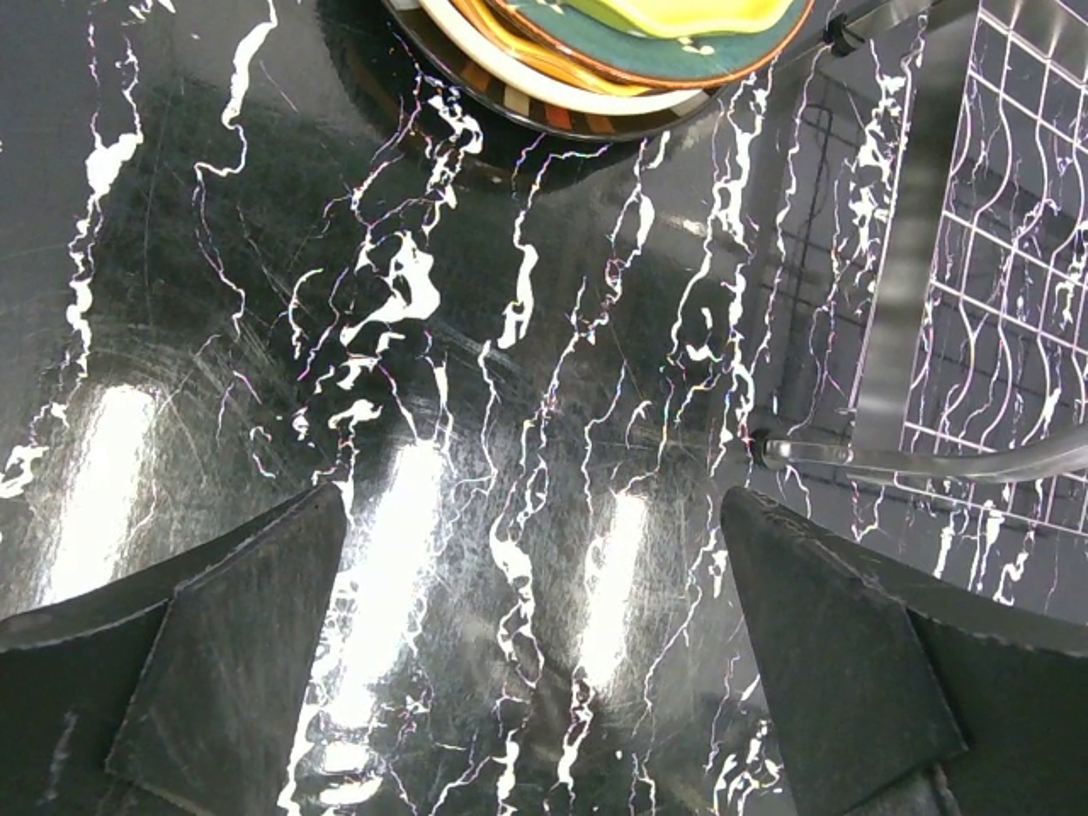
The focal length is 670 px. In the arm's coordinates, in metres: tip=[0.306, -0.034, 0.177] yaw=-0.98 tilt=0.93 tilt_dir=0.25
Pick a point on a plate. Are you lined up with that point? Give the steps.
Plate: pixel (723, 58)
Spot straight below the gripper: (394, 451)
Offset right in the picture ≈ 0.120 m
Offset up in the picture ≈ 0.168 m
Picture right, in the arm's axes = (cos(yaw), sin(yaw)) = (cos(-0.98), sin(-0.98)) = (0.557, -0.830)
Picture up, in the arm's axes = (-sin(yaw), cos(yaw)) = (0.830, 0.557)
Move = offset right · picture right + offset up · picture up = 0.120 · (0.557, -0.830) + 0.168 · (0.830, 0.557) = (0.206, -0.006) m
Target = tip + move = (0.306, -0.034) + (0.206, -0.006) = (0.512, -0.040) m
Length of the move = √(0.206² + (-0.006)²) = 0.206 m
Lined up (within 0.02 m)? 0.206 ≥ 0.02, so no
